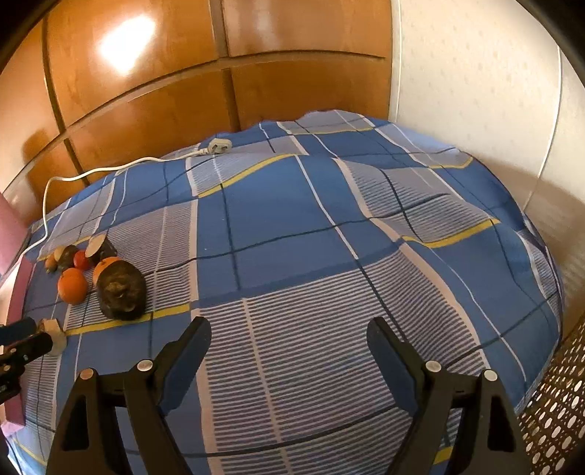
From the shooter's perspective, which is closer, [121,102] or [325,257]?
[325,257]

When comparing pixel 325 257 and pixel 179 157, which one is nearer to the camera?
pixel 325 257

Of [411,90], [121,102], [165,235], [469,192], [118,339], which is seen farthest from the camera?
[411,90]

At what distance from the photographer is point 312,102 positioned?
16.92 inches

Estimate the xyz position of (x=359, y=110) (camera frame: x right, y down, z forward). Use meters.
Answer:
(0.161, -0.309, 0.470)

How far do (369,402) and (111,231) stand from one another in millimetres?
325

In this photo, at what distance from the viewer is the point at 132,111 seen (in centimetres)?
31.2

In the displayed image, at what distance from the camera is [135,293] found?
0.443ft

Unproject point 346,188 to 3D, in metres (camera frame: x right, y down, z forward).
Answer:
(0.055, -0.051, 0.223)

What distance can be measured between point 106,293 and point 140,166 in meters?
0.27

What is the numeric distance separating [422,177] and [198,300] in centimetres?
29.6

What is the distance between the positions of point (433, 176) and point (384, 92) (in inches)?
13.12

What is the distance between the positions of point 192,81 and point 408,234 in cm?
43.8

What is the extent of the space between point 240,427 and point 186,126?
47.7cm

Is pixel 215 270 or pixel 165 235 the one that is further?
pixel 165 235

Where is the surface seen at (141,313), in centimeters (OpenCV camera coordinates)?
(-11.8, 5.7, 14.1)

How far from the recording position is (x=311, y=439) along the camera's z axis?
8.1cm

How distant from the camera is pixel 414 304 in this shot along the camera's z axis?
5.17 inches

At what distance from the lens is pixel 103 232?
227 millimetres

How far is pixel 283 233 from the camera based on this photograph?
0.659 ft

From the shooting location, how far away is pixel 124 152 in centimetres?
35.5

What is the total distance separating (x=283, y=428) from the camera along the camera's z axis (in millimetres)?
87

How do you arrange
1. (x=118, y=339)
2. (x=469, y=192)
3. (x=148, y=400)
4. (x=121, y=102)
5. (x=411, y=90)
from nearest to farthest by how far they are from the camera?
(x=148, y=400)
(x=118, y=339)
(x=469, y=192)
(x=121, y=102)
(x=411, y=90)
